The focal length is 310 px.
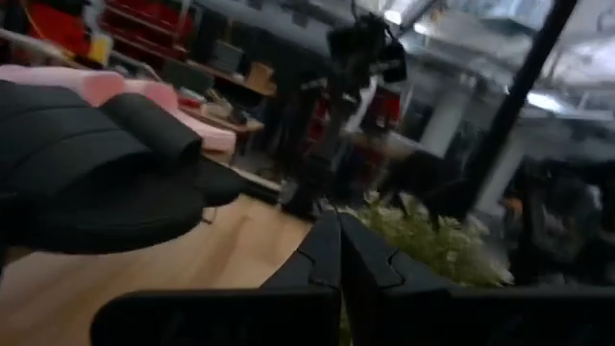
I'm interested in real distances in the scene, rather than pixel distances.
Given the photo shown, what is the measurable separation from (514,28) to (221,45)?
4069mm

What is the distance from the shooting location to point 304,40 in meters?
4.748

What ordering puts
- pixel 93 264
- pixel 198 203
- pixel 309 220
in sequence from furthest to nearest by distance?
pixel 309 220 > pixel 93 264 > pixel 198 203

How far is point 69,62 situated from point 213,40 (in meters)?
2.987

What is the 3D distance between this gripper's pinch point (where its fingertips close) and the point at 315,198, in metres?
0.682

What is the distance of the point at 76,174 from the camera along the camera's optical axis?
0.170 metres

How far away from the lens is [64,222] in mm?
160

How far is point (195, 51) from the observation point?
485.2cm

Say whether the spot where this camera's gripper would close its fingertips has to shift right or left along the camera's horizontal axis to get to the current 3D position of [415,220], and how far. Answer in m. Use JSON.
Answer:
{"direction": "right", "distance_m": 0.084}

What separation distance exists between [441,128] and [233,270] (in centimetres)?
443.1

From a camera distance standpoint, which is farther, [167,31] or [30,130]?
[167,31]

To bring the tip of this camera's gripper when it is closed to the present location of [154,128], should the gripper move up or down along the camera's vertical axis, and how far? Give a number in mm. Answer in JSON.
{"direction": "up", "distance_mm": 60}

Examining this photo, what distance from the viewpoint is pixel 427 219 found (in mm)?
283

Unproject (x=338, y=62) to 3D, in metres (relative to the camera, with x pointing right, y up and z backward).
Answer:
(0.048, 0.188, -0.516)

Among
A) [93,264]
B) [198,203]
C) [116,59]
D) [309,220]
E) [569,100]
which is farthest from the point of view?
[569,100]

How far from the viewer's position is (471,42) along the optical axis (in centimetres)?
407.6

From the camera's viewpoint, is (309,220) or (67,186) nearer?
(67,186)

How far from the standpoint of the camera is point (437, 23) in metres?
4.091

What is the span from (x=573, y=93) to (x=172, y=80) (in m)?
4.787

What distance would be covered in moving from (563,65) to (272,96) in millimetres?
3909

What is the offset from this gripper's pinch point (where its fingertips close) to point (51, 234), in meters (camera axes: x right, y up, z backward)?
(-0.142, -0.010, -0.047)

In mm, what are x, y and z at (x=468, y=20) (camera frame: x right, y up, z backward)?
(2064, 2021, -4004)

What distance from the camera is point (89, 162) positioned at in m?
0.179

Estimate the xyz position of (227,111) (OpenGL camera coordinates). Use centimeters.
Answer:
(-62.0, 49.1, -234.1)

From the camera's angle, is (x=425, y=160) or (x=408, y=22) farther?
(x=408, y=22)

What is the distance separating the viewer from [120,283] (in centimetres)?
35.9
